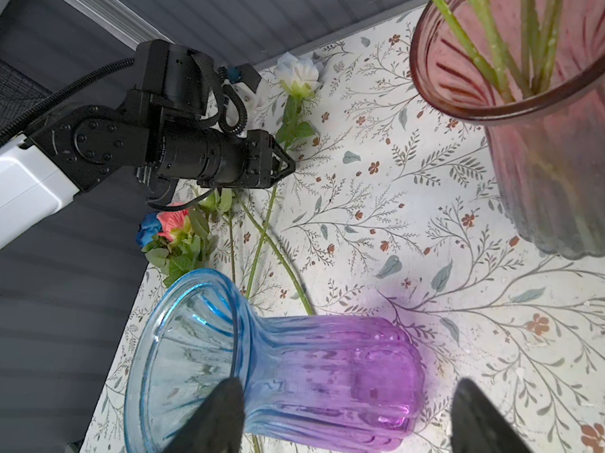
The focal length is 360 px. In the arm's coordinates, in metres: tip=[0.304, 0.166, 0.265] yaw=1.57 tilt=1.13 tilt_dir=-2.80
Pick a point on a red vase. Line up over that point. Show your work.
Red vase: at (565, 142)
Going straight down, the gripper lands at: (539, 417)
Offset right in the image ≈ 0.072 m
Offset up in the image ≈ 0.110 m
Image right, in the arm's axes = (cos(yaw), sin(yaw)) = (cos(1.57), sin(1.57)) = (0.001, 1.000)
Image up, in the arm's axes = (-sin(yaw), cos(yaw)) = (-1.000, 0.001)
Move = offset right × image right + offset up × image up = 0.072 × (0.001, 1.000) + 0.110 × (-1.000, 0.001) = (-0.110, 0.072) m
Target = tip + move = (0.304, 0.166) + (-0.110, 0.072) = (0.194, 0.238) m
Length of the move = √((-0.110)² + 0.072²) = 0.131 m
Already lined up (within 0.02 m)? 0.131 ≥ 0.02, so no
